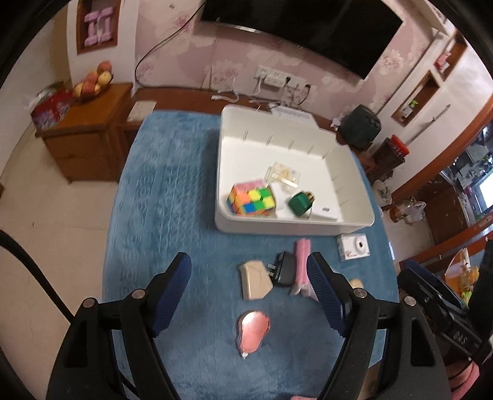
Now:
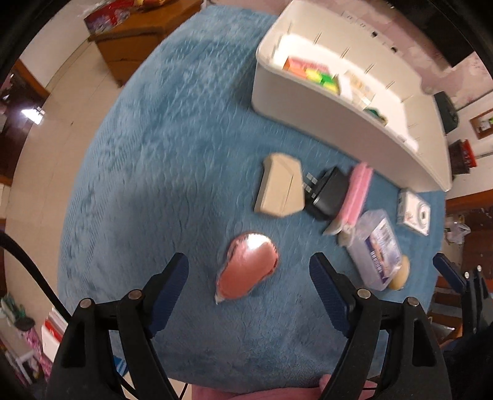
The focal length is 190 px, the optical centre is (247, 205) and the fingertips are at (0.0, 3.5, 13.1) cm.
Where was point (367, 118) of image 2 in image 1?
[297, 222]
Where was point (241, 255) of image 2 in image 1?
[247, 326]
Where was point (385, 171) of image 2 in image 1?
[320, 233]
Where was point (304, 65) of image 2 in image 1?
[247, 188]
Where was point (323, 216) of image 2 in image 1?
[286, 285]
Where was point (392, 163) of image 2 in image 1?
[324, 230]
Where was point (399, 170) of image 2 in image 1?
[330, 230]
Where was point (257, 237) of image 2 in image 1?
[252, 313]
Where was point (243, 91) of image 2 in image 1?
[206, 214]
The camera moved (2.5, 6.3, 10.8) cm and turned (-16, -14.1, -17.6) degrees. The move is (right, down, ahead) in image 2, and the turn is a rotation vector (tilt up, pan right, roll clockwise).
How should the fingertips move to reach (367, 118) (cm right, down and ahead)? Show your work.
Match in image 1: (297, 222)
Lens distortion: too large to triangulate
Estimated depth ≈ 13.5 cm
Right of the camera ≈ 11.1 cm
Down from the camera ≈ -8.0 cm
Offset = (right, down, depth) - fingertips = (11.1, -8.0, 13.5) - (0.0, 3.5, 13.1) = (11.1, -11.5, 0.4) cm
Would the fingertips close on that exact spot? no
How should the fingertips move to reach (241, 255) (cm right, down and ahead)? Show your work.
Match in image 1: (247, 326)
Lens distortion: too large to triangulate
Estimated depth ≈ 16.8 cm
Right of the camera = (x - centre x) * depth / focal length = (241 - 247) * 16.8 / 190 = -0.5 cm
Down from the camera = (y - centre y) * depth / focal length = (255 - 205) * 16.8 / 190 = 4.4 cm
Offset = (right, down, depth) - fingertips = (-0.5, 4.4, 16.8) - (0.0, 3.5, 13.1) = (-0.5, 0.9, 3.7) cm
Would the fingertips close on that exact spot? no
